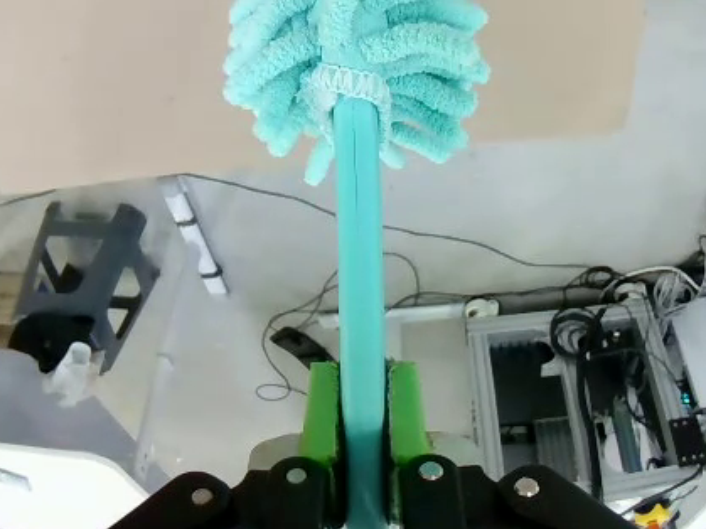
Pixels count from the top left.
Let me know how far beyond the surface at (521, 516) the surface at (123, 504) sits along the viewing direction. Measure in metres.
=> 1.08
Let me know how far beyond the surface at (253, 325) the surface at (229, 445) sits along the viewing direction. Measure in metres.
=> 0.74
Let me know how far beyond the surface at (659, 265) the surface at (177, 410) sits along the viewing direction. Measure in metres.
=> 0.84
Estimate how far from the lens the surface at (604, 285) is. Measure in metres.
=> 1.89
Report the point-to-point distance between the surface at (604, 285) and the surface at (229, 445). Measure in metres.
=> 1.93
